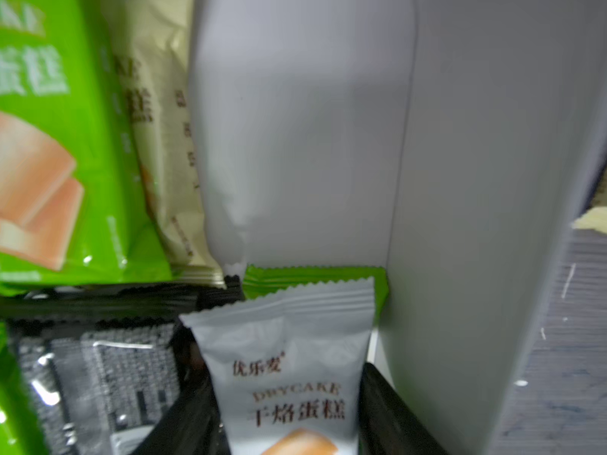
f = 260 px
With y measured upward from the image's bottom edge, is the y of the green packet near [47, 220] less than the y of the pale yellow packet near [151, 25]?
Yes.
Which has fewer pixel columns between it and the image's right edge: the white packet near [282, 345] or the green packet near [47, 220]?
The white packet.
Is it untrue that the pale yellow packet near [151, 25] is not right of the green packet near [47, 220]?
Yes.
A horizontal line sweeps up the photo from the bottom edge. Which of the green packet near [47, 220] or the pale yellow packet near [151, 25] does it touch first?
The green packet.
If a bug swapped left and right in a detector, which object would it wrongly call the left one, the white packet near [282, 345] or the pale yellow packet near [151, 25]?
The white packet.
